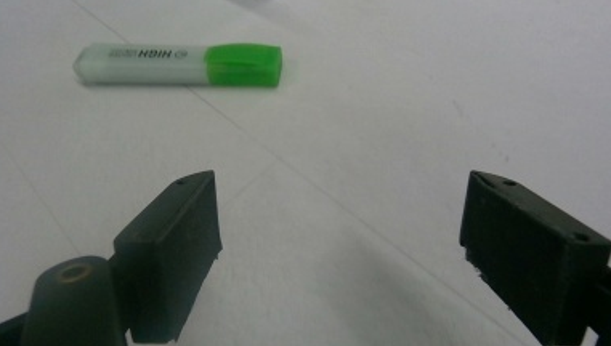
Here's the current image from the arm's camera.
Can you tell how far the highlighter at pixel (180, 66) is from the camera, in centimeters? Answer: 19.5
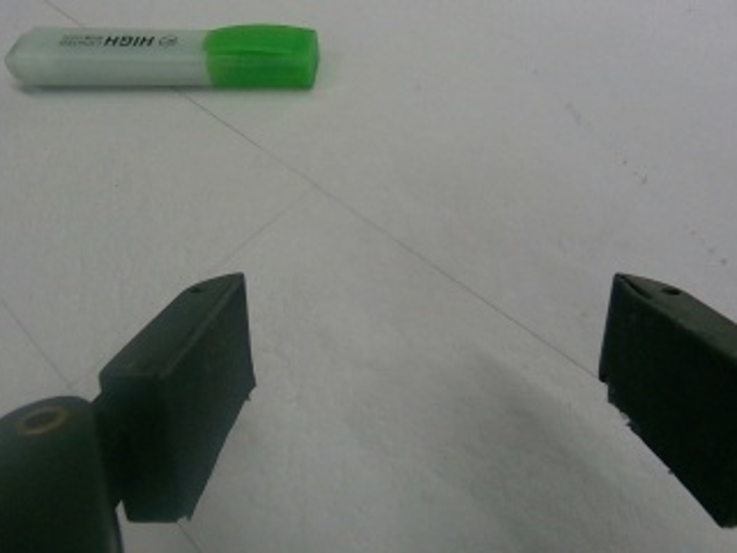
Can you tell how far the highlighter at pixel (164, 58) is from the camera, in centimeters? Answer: 19.0
